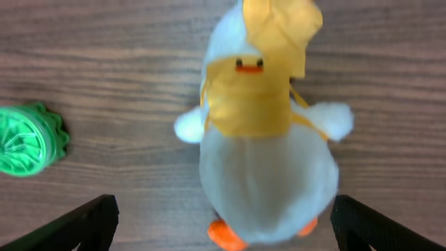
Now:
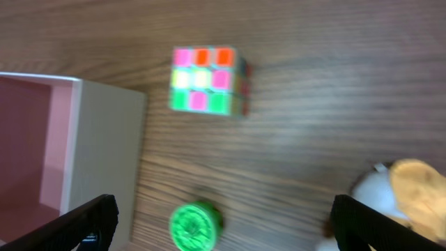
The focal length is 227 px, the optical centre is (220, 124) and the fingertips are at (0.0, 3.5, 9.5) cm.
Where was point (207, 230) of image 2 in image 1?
[31, 136]
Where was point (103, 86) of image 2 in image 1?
out of view
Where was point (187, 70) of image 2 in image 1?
out of view
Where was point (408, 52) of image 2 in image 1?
out of view
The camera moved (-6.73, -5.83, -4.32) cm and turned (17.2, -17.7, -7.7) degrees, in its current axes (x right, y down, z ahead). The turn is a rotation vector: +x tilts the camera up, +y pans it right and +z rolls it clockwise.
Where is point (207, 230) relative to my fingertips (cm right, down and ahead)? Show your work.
Same point in image 1: (31, 136)
Lens distortion: small
Without the rotation = (31, 136) rotated by (-17.2, 17.7, 7.7) degrees = (119, 181)
Disparity in x = 119 − 207 = -88 px
Pixels from centre = 119 − 220 = -101 px
Depth = (focal length × move right − pixels from centre × move ahead) ÷ disparity = (227 × (-6.73) − (-101) × (-4.32)) ÷ (-88) = (-1527.71 − 436.32) ÷ (-88) = -1964.03 ÷ (-88) = 22.3 cm
Right of the camera = (x − centre x) × depth ÷ focal length = (207 − 220) × 22.3 ÷ 227 = -1.3 cm
Down from the camera = (y − centre y) × depth ÷ focal length = (230 − 124) × 22.3 ÷ 227 = 10.4 cm
Offset = (right, down, depth) − fingertips = (-1.3, 10.4, 22.3) − (0.0, 3.5, 9.5) = (-1.3, 6.9, 12.8) cm
Would closing now pinch that exact spot? no
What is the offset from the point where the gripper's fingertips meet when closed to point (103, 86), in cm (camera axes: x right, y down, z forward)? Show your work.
Same point in image 1: out of view, so can't triangulate
Depth ≈ 22.4 cm
Right of the camera ≈ -11.7 cm
Down from the camera ≈ -3.8 cm
Offset = (right, down, depth) − fingertips = (-11.7, -3.8, 22.4) − (0.0, 3.5, 9.5) = (-11.7, -7.3, 12.9) cm
Would closing now pinch that exact spot? no
